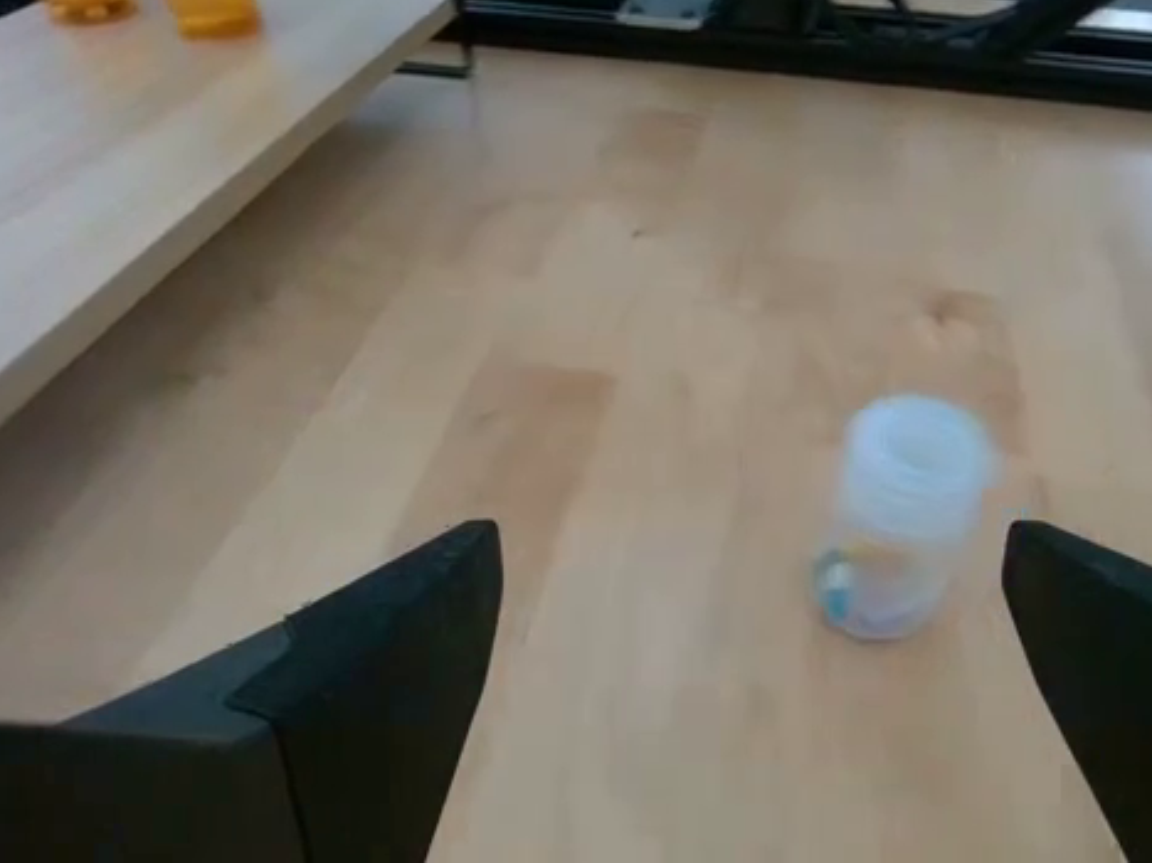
For the bottle at <921, 459>, the width is 0.03 m.
From the viewpoint of this photo, the bottle at <921, 459> is 0.18 m away.
